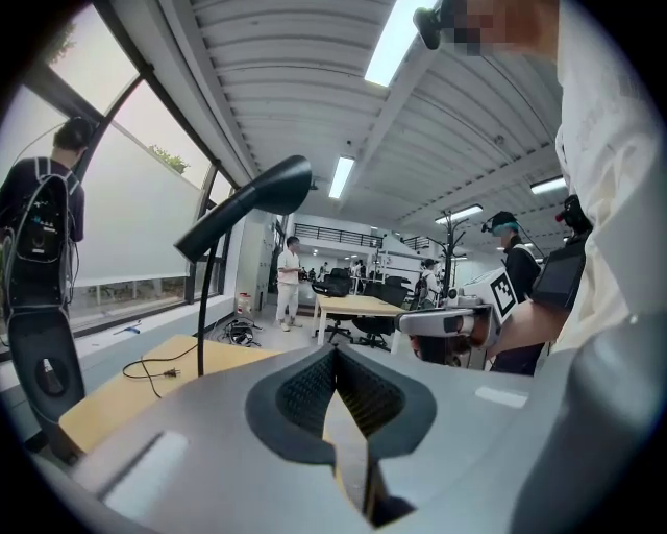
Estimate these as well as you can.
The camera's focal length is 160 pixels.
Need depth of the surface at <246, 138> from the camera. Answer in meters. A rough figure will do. approximately 1.79 meters
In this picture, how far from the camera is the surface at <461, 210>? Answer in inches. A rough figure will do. approximately 99 inches
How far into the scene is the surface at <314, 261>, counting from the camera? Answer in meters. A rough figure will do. approximately 5.02 meters
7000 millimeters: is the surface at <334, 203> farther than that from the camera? no
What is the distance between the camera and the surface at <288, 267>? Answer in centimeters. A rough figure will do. approximately 248 centimeters
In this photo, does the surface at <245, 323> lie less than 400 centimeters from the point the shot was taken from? yes
